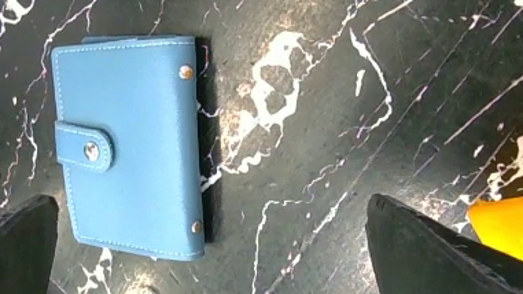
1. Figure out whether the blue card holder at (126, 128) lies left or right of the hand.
Left.
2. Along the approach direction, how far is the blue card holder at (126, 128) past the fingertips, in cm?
About 8.8 cm.
